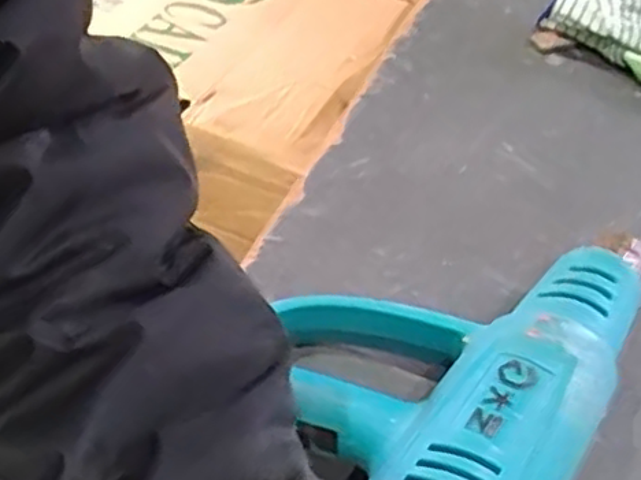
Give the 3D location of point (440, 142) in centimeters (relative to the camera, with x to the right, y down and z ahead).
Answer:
(9.0, -7.1, 63.8)

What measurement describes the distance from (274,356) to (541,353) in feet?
0.569

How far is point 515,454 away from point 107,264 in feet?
0.668

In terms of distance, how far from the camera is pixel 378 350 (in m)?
0.483

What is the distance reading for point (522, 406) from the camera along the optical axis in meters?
0.383

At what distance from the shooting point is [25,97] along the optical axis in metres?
0.257

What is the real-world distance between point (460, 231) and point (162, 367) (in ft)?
1.149

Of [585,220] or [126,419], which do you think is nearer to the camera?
[126,419]

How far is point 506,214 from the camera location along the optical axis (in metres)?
0.592

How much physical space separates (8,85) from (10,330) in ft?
0.238

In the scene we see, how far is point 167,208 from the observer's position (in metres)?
0.291

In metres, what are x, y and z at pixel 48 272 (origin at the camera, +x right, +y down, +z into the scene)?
(-0.084, 0.011, 0.256)

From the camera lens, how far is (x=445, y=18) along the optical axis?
0.763 metres

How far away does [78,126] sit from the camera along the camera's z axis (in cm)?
27.3

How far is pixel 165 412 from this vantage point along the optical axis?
0.255 meters

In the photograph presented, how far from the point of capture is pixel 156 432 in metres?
0.251

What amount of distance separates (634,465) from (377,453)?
0.163 metres

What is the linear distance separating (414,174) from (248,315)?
338 mm

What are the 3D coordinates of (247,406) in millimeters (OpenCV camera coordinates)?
(-24, 55, 266)
